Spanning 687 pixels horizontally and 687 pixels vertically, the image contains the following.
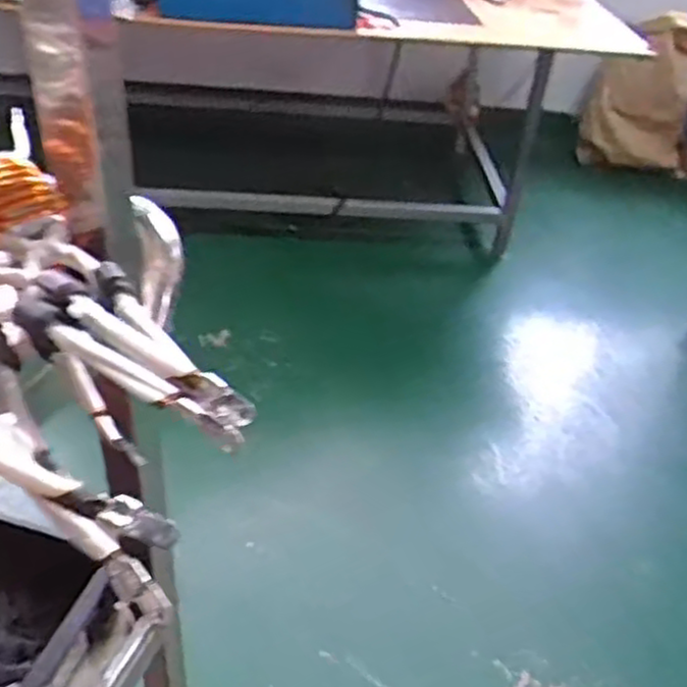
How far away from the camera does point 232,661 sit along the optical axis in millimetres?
1311

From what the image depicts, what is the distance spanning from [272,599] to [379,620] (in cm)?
19.5

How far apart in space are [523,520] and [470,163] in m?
1.566

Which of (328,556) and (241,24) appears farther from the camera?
(241,24)

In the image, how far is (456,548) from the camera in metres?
1.737

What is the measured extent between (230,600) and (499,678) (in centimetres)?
48.8

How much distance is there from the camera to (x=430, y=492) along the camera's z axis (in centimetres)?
177.9

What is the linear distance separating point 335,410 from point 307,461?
0.144 m

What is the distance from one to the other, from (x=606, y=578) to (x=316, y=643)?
0.701m

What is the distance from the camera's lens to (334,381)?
187.6 cm

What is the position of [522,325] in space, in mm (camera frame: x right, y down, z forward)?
(515, -49, 2181)

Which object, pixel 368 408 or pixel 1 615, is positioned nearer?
pixel 1 615

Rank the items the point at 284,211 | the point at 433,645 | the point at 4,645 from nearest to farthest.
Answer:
the point at 4,645 → the point at 433,645 → the point at 284,211

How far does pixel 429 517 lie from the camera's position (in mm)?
1771

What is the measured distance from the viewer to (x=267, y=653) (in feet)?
4.259

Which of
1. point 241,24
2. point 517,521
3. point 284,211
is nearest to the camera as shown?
point 517,521

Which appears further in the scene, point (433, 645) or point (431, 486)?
point (431, 486)

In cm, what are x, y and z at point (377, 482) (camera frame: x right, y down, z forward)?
(8.4, 34.2, 183.1)

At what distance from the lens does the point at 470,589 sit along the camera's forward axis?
170.2 centimetres

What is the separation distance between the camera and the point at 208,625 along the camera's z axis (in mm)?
1331

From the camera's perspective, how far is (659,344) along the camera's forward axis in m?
2.061

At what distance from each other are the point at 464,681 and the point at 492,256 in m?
1.433

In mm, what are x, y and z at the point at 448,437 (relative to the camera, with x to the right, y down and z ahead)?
(253, 226, 1794)
